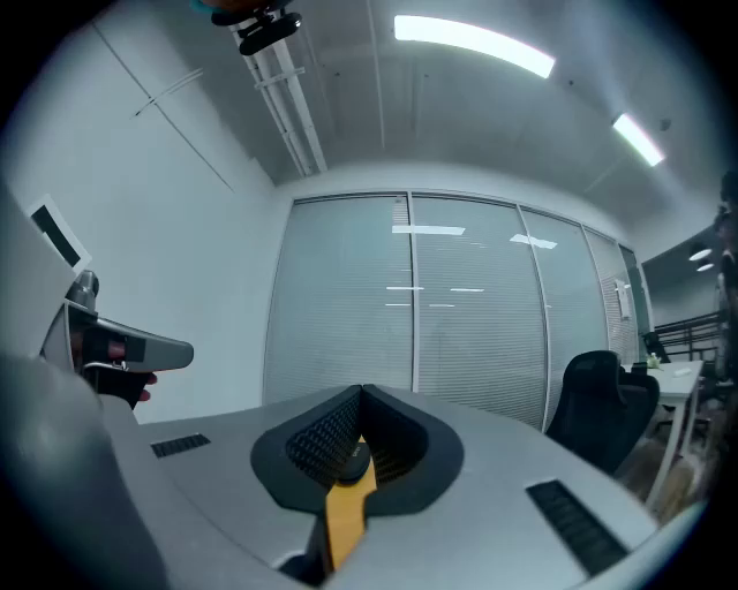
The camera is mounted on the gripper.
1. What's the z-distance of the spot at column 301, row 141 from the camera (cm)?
92.2 centimetres
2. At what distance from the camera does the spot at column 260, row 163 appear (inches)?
36.9 inches
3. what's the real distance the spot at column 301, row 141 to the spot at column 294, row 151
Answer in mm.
100 millimetres
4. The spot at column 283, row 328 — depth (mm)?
1021 millimetres
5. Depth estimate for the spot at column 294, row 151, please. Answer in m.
0.922 metres
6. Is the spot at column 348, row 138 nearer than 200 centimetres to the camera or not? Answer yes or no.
yes
